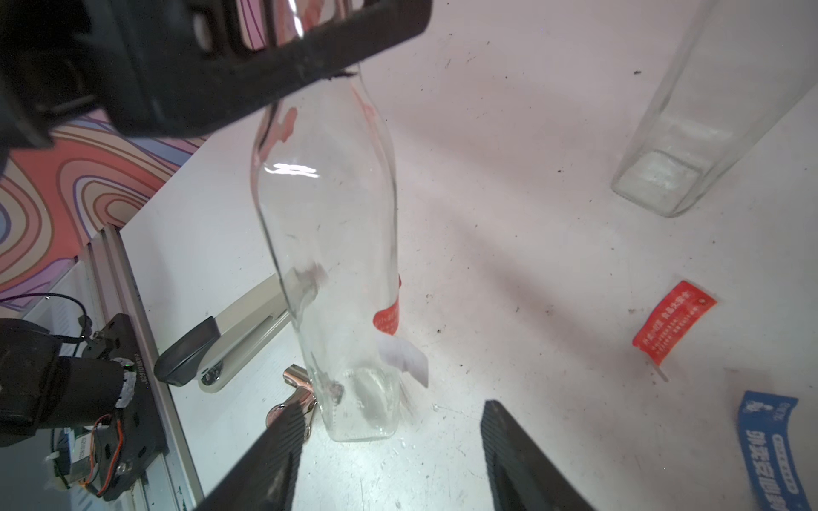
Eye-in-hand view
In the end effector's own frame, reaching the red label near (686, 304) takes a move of 200 mm to the right, 29 mm down and 102 mm forward.
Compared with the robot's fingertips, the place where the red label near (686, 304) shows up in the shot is higher.
